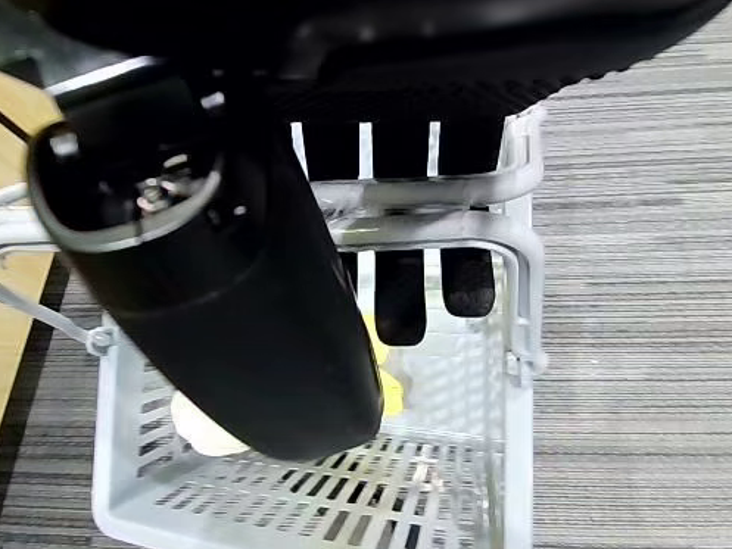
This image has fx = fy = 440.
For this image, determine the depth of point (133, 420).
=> In this image, the depth of point (133, 420) is roughly 33 centimeters.
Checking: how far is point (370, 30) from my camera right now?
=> The camera is separated from point (370, 30) by 5 centimeters.
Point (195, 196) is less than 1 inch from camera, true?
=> No
